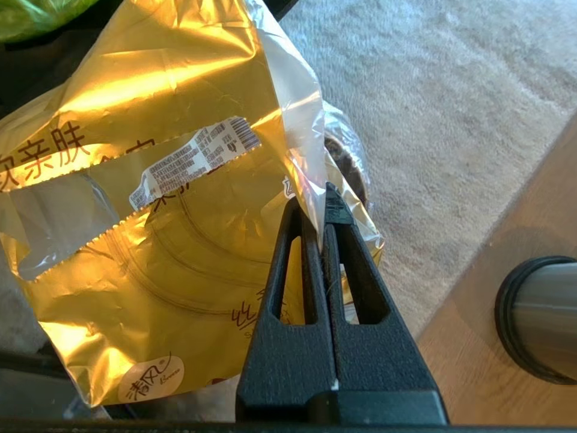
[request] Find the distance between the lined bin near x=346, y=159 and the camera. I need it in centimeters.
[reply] 44.3 cm
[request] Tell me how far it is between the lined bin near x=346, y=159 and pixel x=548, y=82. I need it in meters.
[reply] 0.625 m
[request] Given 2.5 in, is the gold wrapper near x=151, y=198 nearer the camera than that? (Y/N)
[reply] N
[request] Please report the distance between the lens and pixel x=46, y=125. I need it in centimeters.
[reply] 11.0 cm
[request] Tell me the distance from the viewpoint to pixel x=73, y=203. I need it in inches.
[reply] 4.9 in
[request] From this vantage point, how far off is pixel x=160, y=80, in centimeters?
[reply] 10.9 cm
